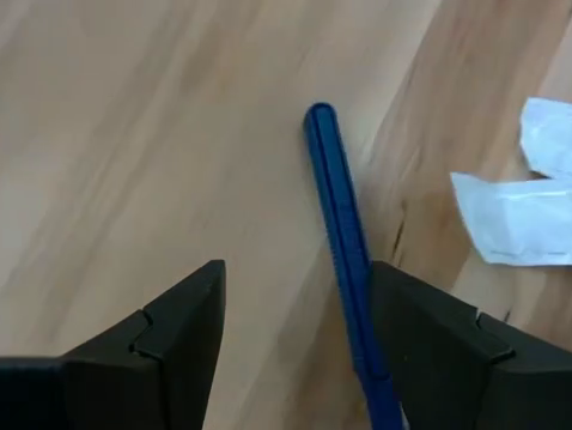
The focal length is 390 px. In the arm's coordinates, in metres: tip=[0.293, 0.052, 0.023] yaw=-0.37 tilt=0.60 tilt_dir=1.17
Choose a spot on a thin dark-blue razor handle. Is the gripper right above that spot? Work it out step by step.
Thin dark-blue razor handle: pixel (346, 238)
Going straight down, the gripper lands at: (292, 288)
Error right in the picture ≈ 0.017 m
Error up in the picture ≈ 0.015 m
Picture right, in the arm's axes = (cos(yaw), sin(yaw)) = (cos(-0.37), sin(-0.37)) = (0.932, -0.362)
Picture up, in the arm's axes = (-sin(yaw), cos(yaw)) = (0.362, 0.932)
Move = error right × picture right + error up × picture up = 0.017 × (0.932, -0.362) + 0.015 × (0.362, 0.932) = (0.021, 0.008) m
New position = tip + move = (0.293, 0.052) + (0.021, 0.008) = (0.314, 0.060) m
Length of the move = √(0.021² + 0.008²) = 0.022 m
Lined up (within 0.02 m)? 0.022 ≥ 0.02, so no
